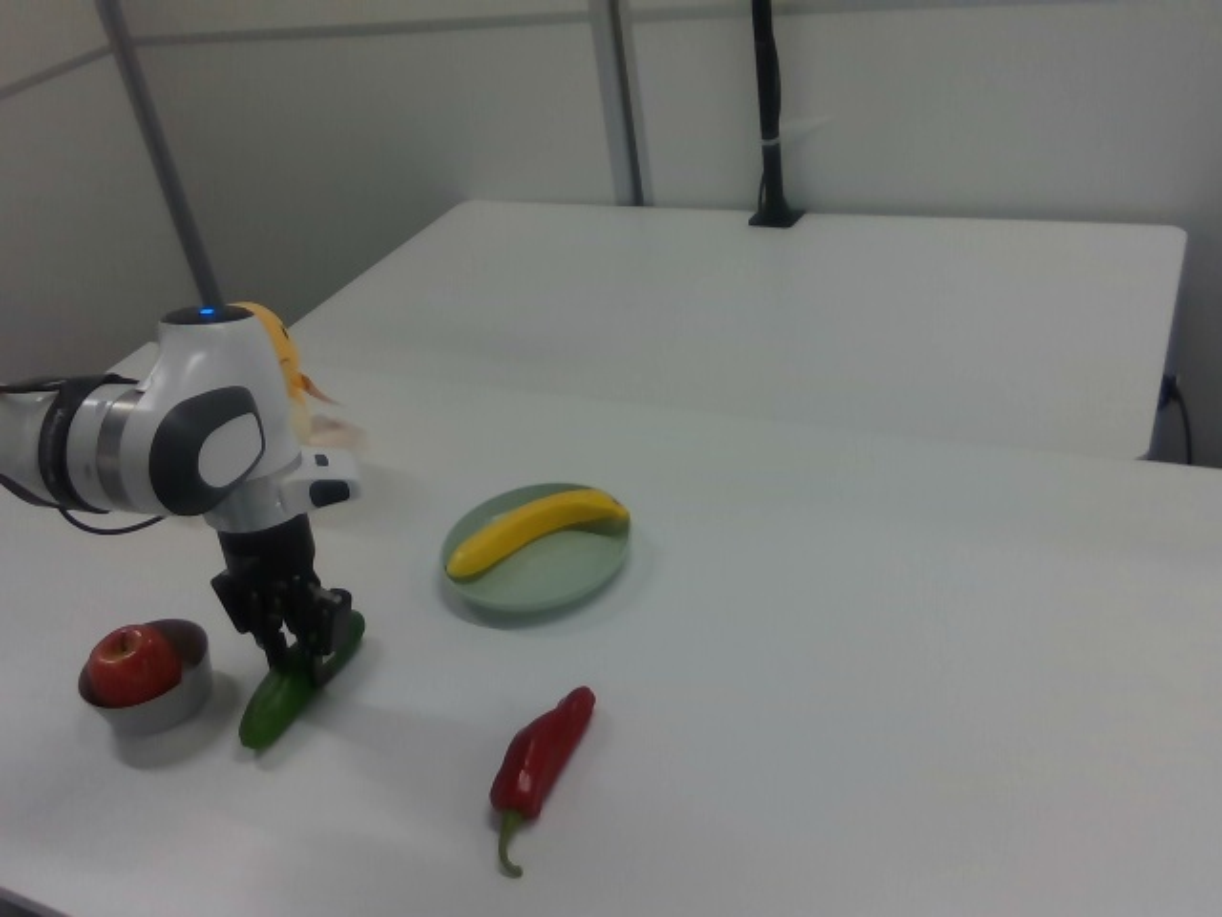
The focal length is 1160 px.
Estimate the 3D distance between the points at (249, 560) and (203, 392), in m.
0.176
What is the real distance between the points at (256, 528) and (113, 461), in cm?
15.0
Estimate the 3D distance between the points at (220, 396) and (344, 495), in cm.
15.3
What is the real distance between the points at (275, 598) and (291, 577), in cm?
2.5
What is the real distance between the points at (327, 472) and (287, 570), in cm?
9.2
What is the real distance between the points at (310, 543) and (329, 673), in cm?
13.1
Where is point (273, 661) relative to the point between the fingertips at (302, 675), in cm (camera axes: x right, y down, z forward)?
-2.5, -1.3, -0.5
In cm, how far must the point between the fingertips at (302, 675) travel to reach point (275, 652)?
3.2
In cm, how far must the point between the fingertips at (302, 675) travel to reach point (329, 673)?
3.5
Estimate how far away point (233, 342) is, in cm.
88.0
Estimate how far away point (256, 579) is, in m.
0.974
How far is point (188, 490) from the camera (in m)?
0.830
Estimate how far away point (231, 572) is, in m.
0.983
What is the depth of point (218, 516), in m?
0.943
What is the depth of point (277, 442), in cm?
93.6
